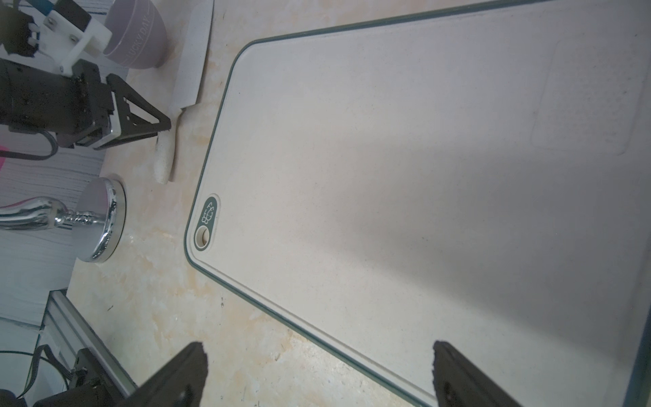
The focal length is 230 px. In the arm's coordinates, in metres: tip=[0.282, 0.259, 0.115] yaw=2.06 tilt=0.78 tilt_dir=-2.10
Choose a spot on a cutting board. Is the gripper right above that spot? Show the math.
Cutting board: at (423, 197)
Going straight down, the gripper lands at: (382, 298)
Offset right in the picture ≈ 0.036 m
Offset up in the picture ≈ 0.075 m
Picture right, in the arm's axes = (cos(yaw), sin(yaw)) = (cos(2.06), sin(2.06)) = (-0.470, 0.883)
Picture up, in the arm's axes = (-sin(yaw), cos(yaw)) = (-0.883, -0.470)
Move = offset right × picture right + offset up × picture up = 0.036 × (-0.470, 0.883) + 0.075 × (-0.883, -0.470) = (-0.083, -0.003) m
Goal = tip + move = (0.282, 0.259) + (-0.083, -0.003) = (0.199, 0.256) m
Length of the move = √((-0.083)² + (-0.003)²) = 0.083 m
Lined up (within 0.02 m)? 0.083 ≥ 0.02, so no
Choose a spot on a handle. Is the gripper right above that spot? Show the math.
Handle: at (165, 141)
Going straight down, the gripper lands at: (382, 298)
Offset right in the picture ≈ -0.315 m
Offset up in the picture ≈ 0.187 m
Picture right, in the arm's axes = (cos(yaw), sin(yaw)) = (cos(2.06), sin(2.06)) = (-0.470, 0.883)
Picture up, in the arm's axes = (-sin(yaw), cos(yaw)) = (-0.883, -0.470)
Move = offset right × picture right + offset up × picture up = -0.315 × (-0.470, 0.883) + 0.187 × (-0.883, -0.470) = (-0.017, -0.366) m
Goal = tip + move = (0.282, 0.259) + (-0.017, -0.366) = (0.265, -0.107) m
Length of the move = √((-0.017)² + (-0.366)²) = 0.366 m
Lined up (within 0.02 m)? 0.366 ≥ 0.02, so no
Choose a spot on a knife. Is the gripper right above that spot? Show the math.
Knife: at (193, 54)
Going straight down, the gripper lands at: (382, 298)
Offset right in the picture ≈ -0.287 m
Offset up in the picture ≈ 0.325 m
Picture right, in the arm's axes = (cos(yaw), sin(yaw)) = (cos(2.06), sin(2.06)) = (-0.470, 0.883)
Picture up, in the arm's axes = (-sin(yaw), cos(yaw)) = (-0.883, -0.470)
Move = offset right × picture right + offset up × picture up = -0.287 × (-0.470, 0.883) + 0.325 × (-0.883, -0.470) = (-0.152, -0.406) m
Goal = tip + move = (0.282, 0.259) + (-0.152, -0.406) = (0.130, -0.147) m
Length of the move = √((-0.152)² + (-0.406)²) = 0.434 m
Lined up (within 0.02 m)? 0.434 ≥ 0.02, so no
